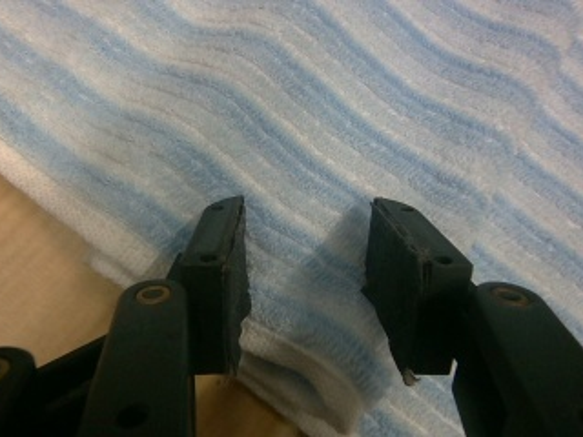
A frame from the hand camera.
How far back from the lens is point column 166, row 79, in centimeters? No need to be exact. Digits only. -> 13
Between point column 438, row 396 and point column 521, row 246, which is at greater depth? -> point column 521, row 246
distance point column 62, row 321 and point column 521, row 246
(in centimeters) No need to be exact. Digits only. -> 14
Which of point column 558, row 221 and point column 33, row 248 is at the greater distance from the camera? -> point column 558, row 221
Taking depth into account, what's the distance between point column 558, row 221 and point column 166, row 79, in centimeters? No need to be exact. Digits only. -> 14
Which of point column 511, row 95 and point column 62, row 321 is at the front, depth-wise? -> point column 62, row 321
Give an estimate of the distance between point column 511, row 95 and point column 33, row 248. (in centimeters) No need to be exact. Digits only. -> 17
